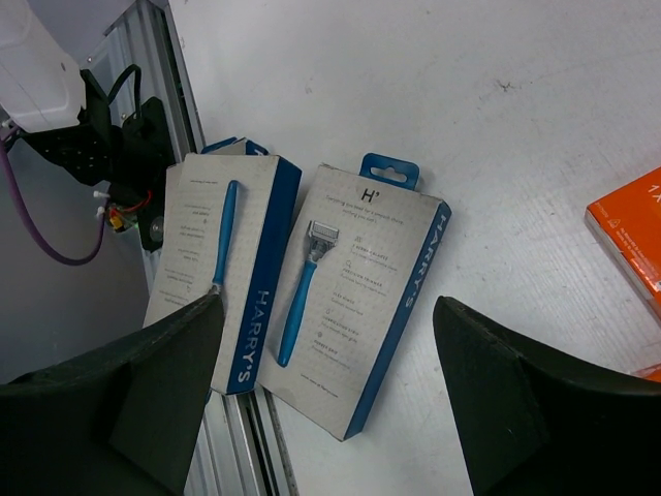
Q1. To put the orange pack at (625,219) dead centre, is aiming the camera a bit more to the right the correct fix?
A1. yes

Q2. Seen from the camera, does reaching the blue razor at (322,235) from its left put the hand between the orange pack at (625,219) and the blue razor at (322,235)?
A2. no

